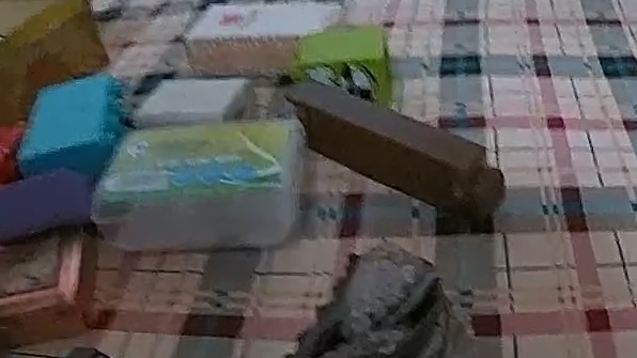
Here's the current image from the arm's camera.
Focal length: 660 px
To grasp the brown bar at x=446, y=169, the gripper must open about 2.8 cm.
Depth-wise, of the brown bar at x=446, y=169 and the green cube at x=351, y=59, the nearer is the brown bar.
